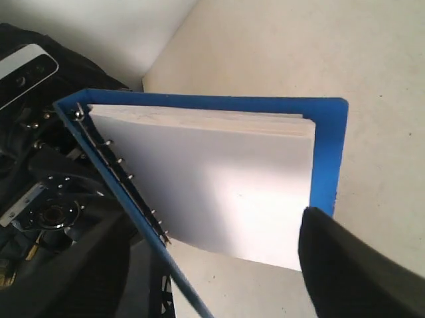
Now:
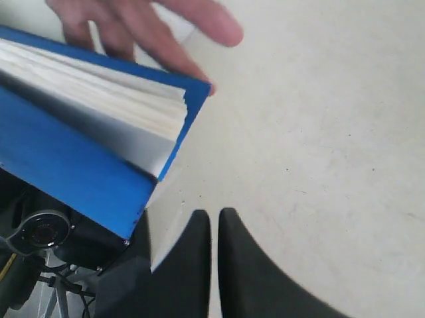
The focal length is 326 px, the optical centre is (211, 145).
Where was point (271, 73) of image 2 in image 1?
[287, 33]
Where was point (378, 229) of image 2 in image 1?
[416, 203]
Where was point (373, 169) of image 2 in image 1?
[409, 134]
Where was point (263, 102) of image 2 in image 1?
[280, 66]
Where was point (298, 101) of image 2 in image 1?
[319, 61]
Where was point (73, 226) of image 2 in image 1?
[83, 207]
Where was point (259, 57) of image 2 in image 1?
[274, 17]
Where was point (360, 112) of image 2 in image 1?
[393, 68]
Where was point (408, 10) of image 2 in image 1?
out of view
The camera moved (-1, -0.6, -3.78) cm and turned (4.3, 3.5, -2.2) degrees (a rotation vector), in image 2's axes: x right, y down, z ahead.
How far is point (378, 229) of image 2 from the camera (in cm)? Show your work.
Match in image 1: (416, 203)
Lens distortion: small
Corrected for the turn = (416, 203) rotated by (-4.3, -3.5, 2.2) degrees = (390, 233)
Disparity in x = 390 − 378 = 12 px
Pixels from centre = 390 − 211 = 179 px
Depth = (focal length × move right − pixels from centre × move ahead) / disparity = (326 × (-1) − 179 × (-3.78)) / 12 = (-326 − (-676.62)) / 12 = 350.62 / 12 = 29.2 cm
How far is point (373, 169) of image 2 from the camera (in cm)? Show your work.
Match in image 1: (409, 134)
Lens distortion: small
Corrected for the turn = (409, 134) rotated by (-4.3, -3.5, 2.2) degrees = (383, 165)
Disparity in x = 383 − 373 = 10 px
Pixels from centre = 383 − 211 = 172 px
Depth = (focal length × move right − pixels from centre × move ahead) / disparity = (326 × (-1) − 172 × (-3.78)) / 10 = (-326 − (-650.16)) / 10 = 324.16 / 10 = 32.4 cm
